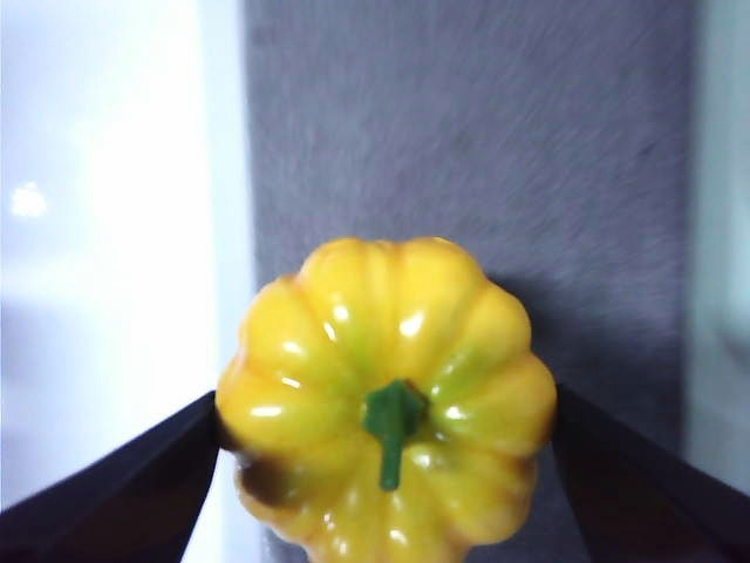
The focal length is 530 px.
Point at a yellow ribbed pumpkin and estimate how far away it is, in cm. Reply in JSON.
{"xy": [387, 400], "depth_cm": 9.5}
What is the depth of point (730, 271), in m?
0.140
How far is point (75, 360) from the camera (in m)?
0.210
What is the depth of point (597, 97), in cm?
18.7
